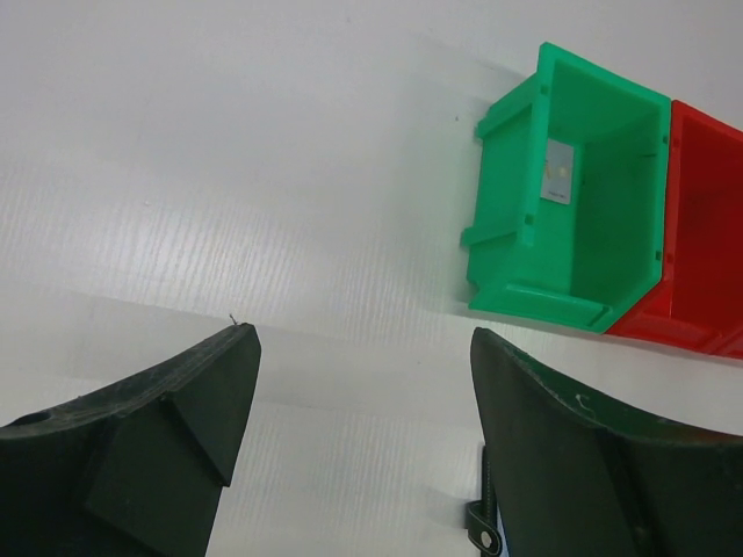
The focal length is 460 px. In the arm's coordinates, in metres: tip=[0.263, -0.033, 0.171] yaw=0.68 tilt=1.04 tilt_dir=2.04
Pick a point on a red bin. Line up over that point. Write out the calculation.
Red bin: pixel (692, 312)
Spot straight below the gripper: (287, 331)
Gap right in the picture ~ 0.353 m
Gap up in the picture ~ 0.021 m
Picture right, in the arm's axes = (cos(yaw), sin(yaw)) = (cos(0.68), sin(0.68)) = (0.778, 0.629)
Picture up, in the arm's axes = (-sin(yaw), cos(yaw)) = (-0.629, 0.778)
Move = gap right * picture right + gap up * picture up = 0.353 * (0.778, 0.629) + 0.021 * (-0.629, 0.778) = (0.261, 0.238) m
Target = tip + move = (0.263, -0.033) + (0.261, 0.238) = (0.524, 0.205) m
Length of the move = sqrt(0.261**2 + 0.238**2) = 0.353 m
Lined up already (within 0.02 m)? 0.353 >= 0.02, so no
